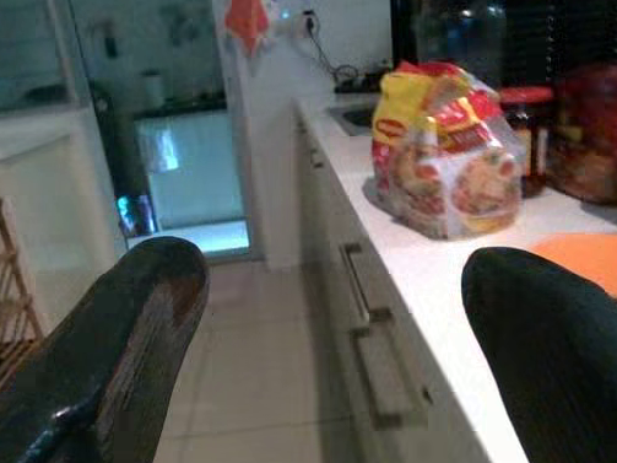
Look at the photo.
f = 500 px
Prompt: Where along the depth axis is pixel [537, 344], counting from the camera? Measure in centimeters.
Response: 7.8 centimeters.

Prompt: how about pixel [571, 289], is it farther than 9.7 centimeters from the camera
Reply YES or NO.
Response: NO.

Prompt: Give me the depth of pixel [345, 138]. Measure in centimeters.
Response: 91.7 centimeters.

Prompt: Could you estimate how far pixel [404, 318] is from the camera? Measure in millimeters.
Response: 359 millimeters.

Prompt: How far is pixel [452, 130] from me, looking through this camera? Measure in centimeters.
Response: 41.7 centimeters.

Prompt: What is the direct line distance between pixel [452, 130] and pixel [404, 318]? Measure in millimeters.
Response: 165 millimeters.

